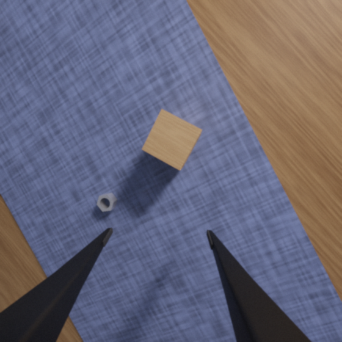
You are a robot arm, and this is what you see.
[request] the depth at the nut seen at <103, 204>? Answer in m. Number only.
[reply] 0.161
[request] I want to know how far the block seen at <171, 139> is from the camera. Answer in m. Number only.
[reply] 0.115
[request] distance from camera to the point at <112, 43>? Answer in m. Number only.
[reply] 0.147
